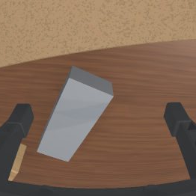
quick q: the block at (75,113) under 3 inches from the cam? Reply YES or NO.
NO

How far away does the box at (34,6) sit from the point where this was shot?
roughly 2.8 inches

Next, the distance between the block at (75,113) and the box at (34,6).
roughly 2.9 inches

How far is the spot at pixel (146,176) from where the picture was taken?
roughly 8.3 inches

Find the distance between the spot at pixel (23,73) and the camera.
roughly 4.8 inches

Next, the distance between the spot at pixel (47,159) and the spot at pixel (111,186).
roughly 4.0 inches

